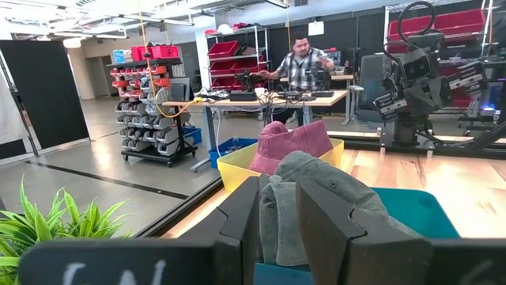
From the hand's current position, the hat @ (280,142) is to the right.
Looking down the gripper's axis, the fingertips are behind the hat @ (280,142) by 39 cm.
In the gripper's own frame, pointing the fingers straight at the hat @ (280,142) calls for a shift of 4 cm right and 11 cm down.
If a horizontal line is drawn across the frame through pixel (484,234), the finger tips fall above it.
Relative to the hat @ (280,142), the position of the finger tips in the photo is lower.
